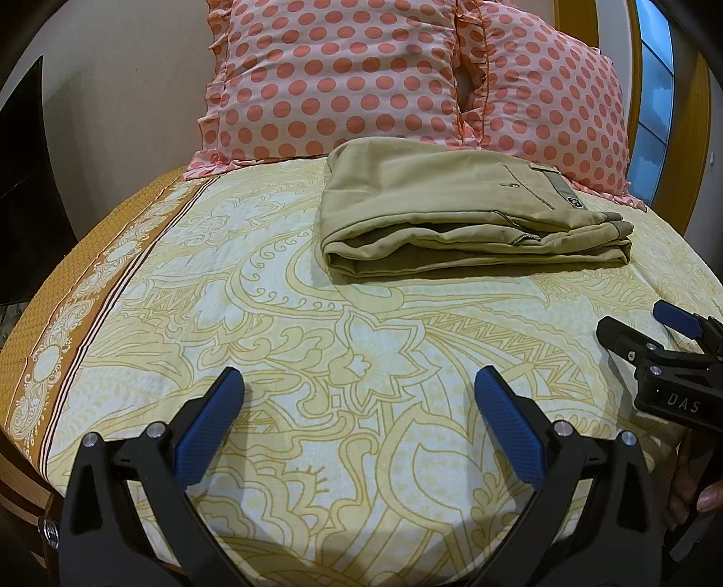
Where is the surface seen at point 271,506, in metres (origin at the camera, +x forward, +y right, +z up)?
(0.076, -0.032, -0.076)

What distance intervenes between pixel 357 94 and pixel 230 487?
0.45 meters

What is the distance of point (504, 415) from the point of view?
81mm

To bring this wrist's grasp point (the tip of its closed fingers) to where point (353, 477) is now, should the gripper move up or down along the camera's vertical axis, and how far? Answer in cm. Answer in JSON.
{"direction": "down", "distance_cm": 3.2}

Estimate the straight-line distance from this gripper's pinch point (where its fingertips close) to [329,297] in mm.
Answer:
46

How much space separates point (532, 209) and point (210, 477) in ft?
0.89

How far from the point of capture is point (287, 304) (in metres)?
0.15

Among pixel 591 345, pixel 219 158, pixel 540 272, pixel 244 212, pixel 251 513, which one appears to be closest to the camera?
pixel 251 513

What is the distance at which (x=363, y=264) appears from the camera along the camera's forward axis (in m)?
0.17

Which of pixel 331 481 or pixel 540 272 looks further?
pixel 540 272

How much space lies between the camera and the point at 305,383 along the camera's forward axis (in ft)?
0.38

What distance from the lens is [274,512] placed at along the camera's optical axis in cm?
7.4

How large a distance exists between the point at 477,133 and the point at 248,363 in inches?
19.43

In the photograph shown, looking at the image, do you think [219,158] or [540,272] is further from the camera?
[219,158]

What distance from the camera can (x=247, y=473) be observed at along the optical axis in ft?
0.28

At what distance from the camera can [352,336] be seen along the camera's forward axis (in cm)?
13.7

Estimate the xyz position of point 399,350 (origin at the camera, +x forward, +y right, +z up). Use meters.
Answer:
(0.130, 0.019, -0.025)

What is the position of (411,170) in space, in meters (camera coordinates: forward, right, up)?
(0.256, 0.052, 0.128)

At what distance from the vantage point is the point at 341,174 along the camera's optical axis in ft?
0.77

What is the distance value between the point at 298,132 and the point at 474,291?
0.35 m

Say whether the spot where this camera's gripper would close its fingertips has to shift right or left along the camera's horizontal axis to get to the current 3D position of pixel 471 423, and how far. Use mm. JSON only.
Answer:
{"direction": "right", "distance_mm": 47}

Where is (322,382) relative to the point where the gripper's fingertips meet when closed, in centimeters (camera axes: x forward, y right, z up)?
(-1.3, -1.6, -0.3)

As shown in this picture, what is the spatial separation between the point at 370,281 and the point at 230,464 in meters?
0.12

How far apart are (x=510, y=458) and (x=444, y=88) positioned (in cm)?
48.2

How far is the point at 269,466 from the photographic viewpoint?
0.290 ft

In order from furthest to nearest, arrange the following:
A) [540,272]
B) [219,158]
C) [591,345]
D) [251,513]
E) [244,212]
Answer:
[219,158] > [244,212] > [540,272] > [591,345] > [251,513]

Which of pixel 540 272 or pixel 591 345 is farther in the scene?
pixel 540 272
